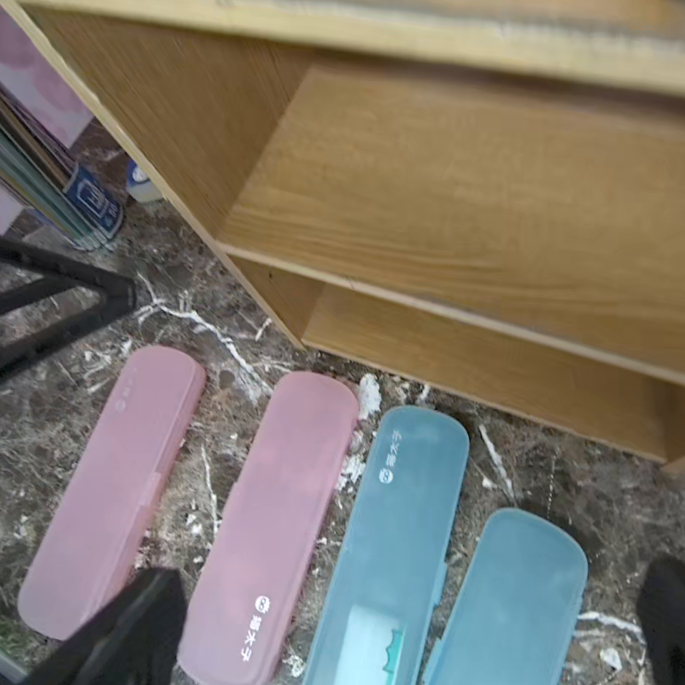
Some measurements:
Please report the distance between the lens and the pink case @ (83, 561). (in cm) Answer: 38 cm
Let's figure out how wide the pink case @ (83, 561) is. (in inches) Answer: 3 in
